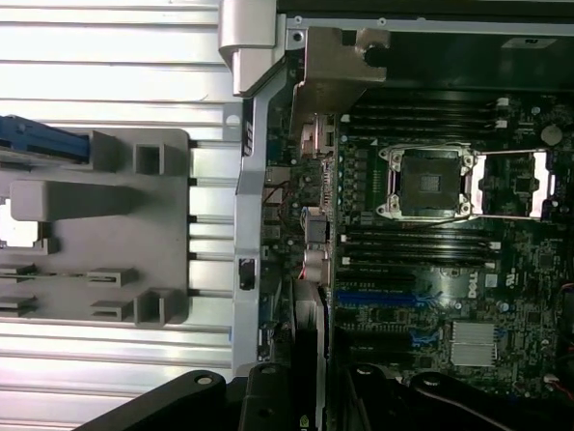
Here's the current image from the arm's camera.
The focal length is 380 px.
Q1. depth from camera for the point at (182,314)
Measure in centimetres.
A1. About 41.0 centimetres

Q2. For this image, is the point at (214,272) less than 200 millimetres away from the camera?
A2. No

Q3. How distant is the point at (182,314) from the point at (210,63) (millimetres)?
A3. About 268 millimetres

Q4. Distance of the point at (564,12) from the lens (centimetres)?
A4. About 21.9 centimetres

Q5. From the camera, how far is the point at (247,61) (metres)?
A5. About 0.233 metres

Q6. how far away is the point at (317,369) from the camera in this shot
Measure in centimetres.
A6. About 12.8 centimetres

